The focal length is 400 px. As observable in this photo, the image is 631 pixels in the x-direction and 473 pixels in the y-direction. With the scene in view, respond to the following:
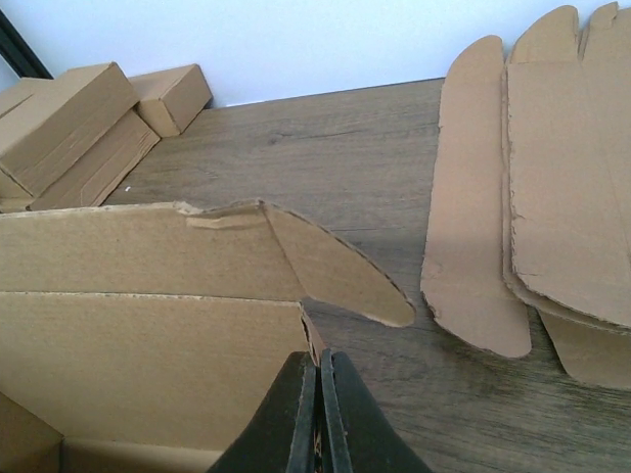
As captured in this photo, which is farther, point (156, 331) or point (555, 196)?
point (555, 196)

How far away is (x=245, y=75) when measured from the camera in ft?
1.730

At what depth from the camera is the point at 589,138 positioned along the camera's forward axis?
0.951ft

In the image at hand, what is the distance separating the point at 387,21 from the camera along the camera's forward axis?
430 mm

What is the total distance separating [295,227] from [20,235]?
0.072 metres

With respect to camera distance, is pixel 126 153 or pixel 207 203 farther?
pixel 126 153

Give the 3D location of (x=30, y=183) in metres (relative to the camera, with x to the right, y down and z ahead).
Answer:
(-0.278, -0.052, 0.380)

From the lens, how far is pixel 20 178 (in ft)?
1.222

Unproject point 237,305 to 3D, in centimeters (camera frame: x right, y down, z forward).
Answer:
(-1.9, 1.7, 9.9)

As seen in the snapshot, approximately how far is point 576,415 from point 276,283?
0.175m

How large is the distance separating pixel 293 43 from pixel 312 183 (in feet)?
0.717

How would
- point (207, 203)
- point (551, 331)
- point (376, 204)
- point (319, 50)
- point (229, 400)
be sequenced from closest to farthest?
1. point (229, 400)
2. point (551, 331)
3. point (376, 204)
4. point (207, 203)
5. point (319, 50)

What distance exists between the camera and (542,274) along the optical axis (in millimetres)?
220

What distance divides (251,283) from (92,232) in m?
0.038

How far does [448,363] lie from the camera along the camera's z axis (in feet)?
0.711

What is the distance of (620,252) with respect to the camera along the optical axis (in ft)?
0.733

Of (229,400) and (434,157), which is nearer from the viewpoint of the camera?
(229,400)

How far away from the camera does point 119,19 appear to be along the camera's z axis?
517 millimetres

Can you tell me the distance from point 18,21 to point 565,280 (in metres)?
0.744

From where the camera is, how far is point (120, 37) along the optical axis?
0.537 m

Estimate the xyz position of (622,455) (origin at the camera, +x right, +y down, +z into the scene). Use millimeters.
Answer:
(130, 93, 170)

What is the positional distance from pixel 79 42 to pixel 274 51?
0.302m

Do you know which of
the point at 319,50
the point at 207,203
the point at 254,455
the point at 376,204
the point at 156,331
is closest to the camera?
the point at 254,455
